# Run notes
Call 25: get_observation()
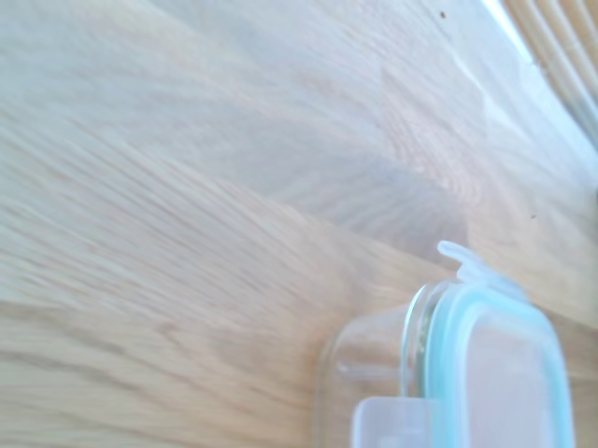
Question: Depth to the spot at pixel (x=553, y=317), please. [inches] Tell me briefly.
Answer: 18.9 inches.

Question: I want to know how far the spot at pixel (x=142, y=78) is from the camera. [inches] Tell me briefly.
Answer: Depth: 6.9 inches.

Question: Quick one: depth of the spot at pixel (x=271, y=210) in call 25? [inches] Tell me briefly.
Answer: 8.4 inches from the camera.

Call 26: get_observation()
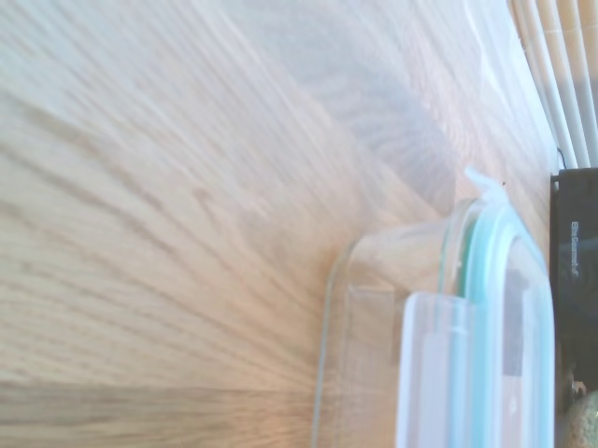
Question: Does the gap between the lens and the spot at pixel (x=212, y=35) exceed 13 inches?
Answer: No.

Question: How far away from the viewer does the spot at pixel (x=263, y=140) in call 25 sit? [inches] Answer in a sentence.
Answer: The depth is 8.5 inches.

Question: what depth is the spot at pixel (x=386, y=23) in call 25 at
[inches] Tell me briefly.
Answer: About 12.8 inches.

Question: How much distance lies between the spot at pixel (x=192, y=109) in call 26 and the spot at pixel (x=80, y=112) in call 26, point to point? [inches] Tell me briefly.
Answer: 1.4 inches or so.

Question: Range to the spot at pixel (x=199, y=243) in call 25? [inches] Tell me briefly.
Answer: 7.1 inches or so.

